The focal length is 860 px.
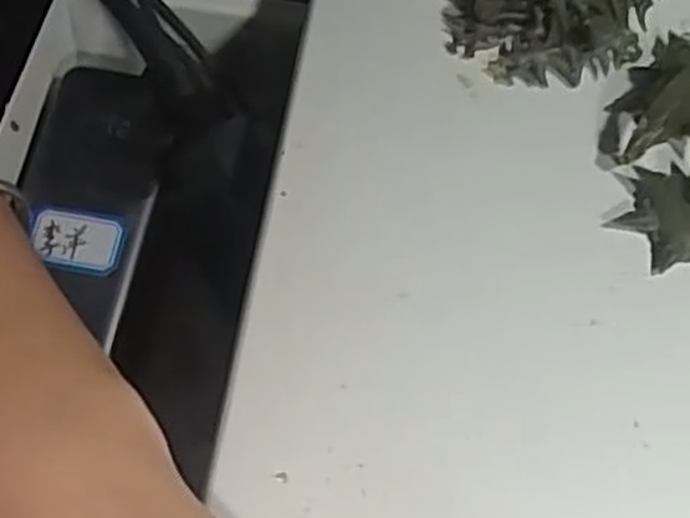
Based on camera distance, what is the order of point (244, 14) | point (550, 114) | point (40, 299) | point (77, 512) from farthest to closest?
point (244, 14) → point (550, 114) → point (40, 299) → point (77, 512)

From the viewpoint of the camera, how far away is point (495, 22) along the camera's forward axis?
0.997 ft

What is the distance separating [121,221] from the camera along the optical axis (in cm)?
33.8

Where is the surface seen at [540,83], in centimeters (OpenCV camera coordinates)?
(6.9, -6.2, 30.1)

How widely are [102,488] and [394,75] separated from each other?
18.6 cm

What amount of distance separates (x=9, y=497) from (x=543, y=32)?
0.23 meters

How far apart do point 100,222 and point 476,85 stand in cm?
15.4

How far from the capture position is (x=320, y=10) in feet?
1.05

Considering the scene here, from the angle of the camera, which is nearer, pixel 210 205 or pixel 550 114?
pixel 550 114

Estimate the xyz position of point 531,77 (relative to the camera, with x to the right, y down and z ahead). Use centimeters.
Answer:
(6.5, -6.4, 30.0)

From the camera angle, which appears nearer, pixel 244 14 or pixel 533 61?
pixel 533 61

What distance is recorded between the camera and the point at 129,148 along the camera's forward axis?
1.131 feet

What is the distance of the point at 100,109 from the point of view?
350 millimetres

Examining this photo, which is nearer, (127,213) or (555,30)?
(555,30)

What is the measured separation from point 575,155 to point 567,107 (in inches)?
0.84

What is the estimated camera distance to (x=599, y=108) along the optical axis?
0.979ft

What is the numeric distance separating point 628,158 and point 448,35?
0.08m

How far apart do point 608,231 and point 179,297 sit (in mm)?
165

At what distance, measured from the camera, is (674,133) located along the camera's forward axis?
0.947 ft

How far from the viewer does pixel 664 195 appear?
0.28 m

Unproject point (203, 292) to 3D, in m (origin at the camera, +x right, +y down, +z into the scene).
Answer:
(-0.056, 0.013, 0.337)

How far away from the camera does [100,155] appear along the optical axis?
0.35m

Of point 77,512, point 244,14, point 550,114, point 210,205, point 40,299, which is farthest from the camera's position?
point 244,14
